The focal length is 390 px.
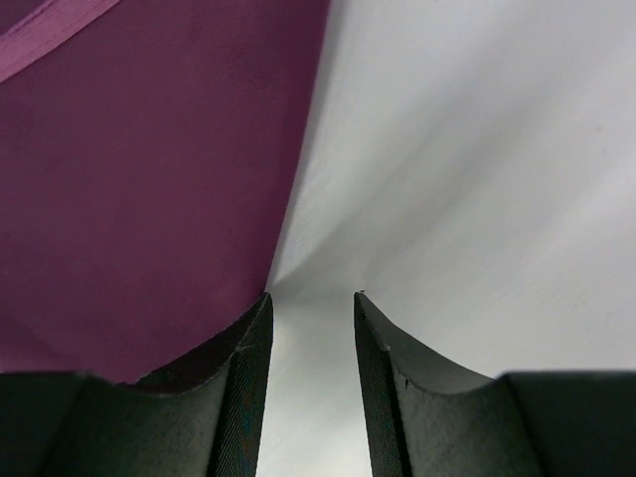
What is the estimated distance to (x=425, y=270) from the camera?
151mm

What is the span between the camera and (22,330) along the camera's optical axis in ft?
0.498

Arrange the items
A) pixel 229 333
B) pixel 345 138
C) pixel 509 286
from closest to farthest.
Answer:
pixel 229 333, pixel 345 138, pixel 509 286

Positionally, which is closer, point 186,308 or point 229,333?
point 229,333

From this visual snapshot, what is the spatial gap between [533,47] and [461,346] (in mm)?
115

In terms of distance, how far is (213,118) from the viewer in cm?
12.8

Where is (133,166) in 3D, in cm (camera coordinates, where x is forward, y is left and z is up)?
(13.3, 6.3, 2.5)

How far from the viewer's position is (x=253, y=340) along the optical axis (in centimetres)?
10.7

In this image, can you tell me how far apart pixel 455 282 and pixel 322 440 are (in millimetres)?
95

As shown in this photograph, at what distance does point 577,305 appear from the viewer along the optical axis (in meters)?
0.159

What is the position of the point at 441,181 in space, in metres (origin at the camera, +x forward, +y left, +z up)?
(0.140, -0.045, 0.021)

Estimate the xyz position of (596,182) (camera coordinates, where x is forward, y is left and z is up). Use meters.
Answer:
(0.142, -0.103, 0.021)

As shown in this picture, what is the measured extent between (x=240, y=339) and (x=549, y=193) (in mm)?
122

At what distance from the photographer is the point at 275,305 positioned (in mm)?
154

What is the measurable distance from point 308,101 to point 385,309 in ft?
0.277

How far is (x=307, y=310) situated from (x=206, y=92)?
88mm

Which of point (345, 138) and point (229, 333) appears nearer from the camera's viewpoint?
point (229, 333)

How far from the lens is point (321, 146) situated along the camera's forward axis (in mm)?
134

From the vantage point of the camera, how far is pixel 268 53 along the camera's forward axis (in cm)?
12.2

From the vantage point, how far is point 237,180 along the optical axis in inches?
5.34

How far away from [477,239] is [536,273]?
0.030 m

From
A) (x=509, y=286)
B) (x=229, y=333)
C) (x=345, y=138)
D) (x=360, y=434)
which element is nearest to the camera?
(x=229, y=333)

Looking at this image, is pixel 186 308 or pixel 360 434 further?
pixel 360 434
